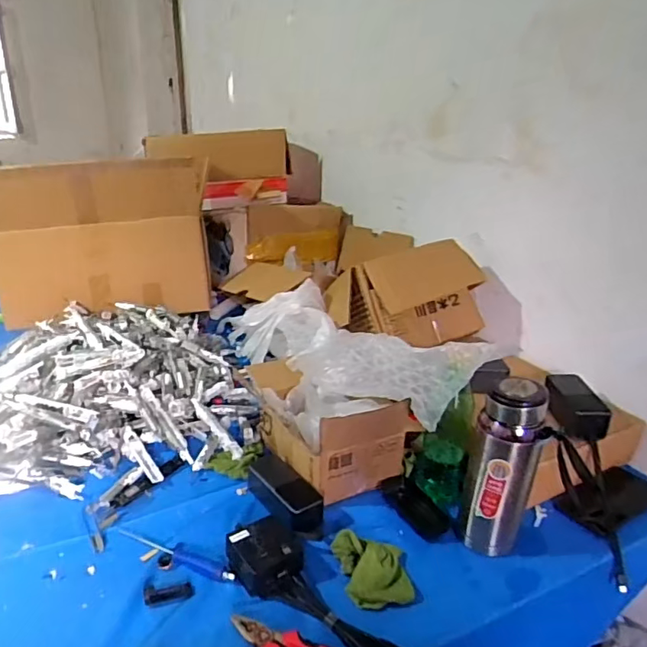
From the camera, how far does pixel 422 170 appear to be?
1231mm

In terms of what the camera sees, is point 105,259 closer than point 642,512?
No

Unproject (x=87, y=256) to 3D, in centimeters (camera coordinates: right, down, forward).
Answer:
(-52.5, -14.8, 114.0)

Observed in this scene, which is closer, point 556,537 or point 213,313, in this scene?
point 556,537

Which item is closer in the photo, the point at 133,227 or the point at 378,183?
the point at 133,227

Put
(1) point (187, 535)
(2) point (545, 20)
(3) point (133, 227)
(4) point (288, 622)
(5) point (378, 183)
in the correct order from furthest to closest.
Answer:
(5) point (378, 183)
(3) point (133, 227)
(2) point (545, 20)
(1) point (187, 535)
(4) point (288, 622)

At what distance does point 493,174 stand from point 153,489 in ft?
2.754

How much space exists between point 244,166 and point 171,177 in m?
0.398

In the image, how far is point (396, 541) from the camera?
705mm

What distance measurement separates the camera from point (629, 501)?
845 millimetres

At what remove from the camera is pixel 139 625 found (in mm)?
558

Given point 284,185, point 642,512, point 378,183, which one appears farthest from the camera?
point 284,185

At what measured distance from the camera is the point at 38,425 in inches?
31.75

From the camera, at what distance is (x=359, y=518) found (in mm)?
741

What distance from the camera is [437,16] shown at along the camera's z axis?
114.4 cm

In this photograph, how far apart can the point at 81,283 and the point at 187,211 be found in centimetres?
29.3

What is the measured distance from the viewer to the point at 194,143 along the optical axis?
4.604ft

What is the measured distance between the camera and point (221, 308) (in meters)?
1.450

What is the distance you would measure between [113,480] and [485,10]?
41.19 inches

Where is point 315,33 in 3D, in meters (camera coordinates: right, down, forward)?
(-0.027, -0.766, 1.485)

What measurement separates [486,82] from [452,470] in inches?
28.53

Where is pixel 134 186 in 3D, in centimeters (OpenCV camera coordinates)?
(-39.9, -28.8, 110.4)

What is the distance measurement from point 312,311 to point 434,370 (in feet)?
1.118
